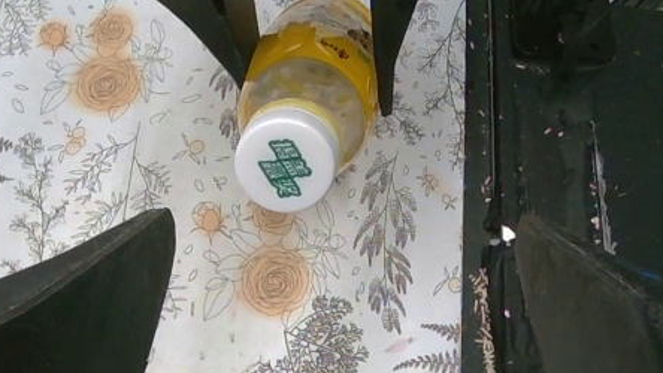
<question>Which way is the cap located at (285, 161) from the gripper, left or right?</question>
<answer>Left</answer>
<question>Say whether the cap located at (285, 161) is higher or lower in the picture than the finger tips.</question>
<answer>Higher</answer>
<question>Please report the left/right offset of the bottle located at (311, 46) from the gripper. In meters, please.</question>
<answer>Left by 0.014 m</answer>
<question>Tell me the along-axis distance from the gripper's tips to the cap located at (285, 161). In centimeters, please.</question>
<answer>About 2.4 cm</answer>
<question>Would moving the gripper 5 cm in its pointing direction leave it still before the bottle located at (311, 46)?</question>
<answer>Yes</answer>
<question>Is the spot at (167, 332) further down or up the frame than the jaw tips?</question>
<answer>Down</answer>
